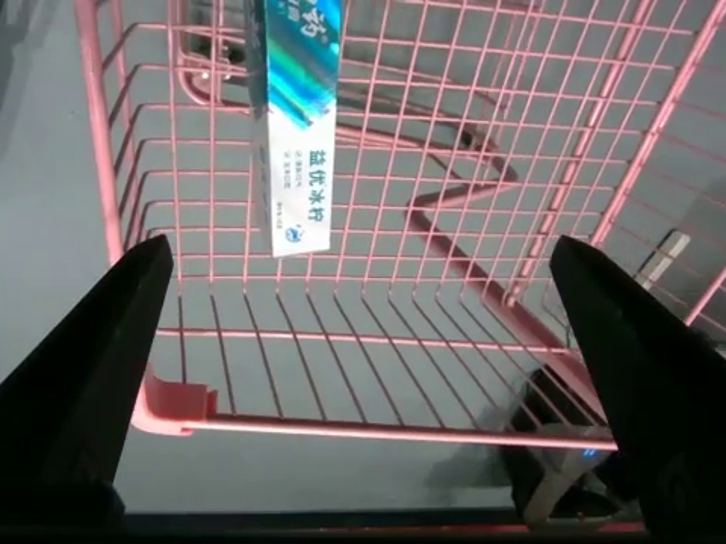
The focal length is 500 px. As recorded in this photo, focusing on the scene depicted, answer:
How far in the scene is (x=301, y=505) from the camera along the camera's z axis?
183.5 cm

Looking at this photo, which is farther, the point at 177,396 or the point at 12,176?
the point at 12,176

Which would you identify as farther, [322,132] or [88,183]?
[88,183]

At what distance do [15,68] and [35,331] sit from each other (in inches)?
25.08

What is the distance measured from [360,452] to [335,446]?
11.2 centimetres

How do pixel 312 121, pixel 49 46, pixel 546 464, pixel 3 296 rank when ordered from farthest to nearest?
pixel 546 464 → pixel 3 296 → pixel 49 46 → pixel 312 121

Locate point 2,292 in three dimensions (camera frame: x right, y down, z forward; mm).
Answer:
(-820, 47, 1034)

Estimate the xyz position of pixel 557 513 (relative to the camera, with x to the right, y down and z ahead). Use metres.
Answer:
(0.633, 0.803, 1.693)

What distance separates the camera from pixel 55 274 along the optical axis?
102.3cm

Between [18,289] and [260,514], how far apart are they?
125.3cm

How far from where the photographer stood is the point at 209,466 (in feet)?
5.249

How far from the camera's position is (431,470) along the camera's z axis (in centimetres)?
179.2

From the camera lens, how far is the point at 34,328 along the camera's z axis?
1.111 meters

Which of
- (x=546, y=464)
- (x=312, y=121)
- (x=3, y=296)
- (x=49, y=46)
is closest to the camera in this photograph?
(x=312, y=121)

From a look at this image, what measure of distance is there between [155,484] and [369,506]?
81.0cm

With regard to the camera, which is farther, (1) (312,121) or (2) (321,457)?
(2) (321,457)

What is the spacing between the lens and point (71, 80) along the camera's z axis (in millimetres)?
785

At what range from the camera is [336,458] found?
5.441ft

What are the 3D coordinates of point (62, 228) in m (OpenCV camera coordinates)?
(-0.623, -0.088, 0.957)

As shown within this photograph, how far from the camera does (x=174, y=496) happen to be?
166.5cm

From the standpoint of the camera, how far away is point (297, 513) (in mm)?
1857

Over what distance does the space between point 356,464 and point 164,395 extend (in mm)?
1527

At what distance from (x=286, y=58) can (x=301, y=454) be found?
61.19 inches
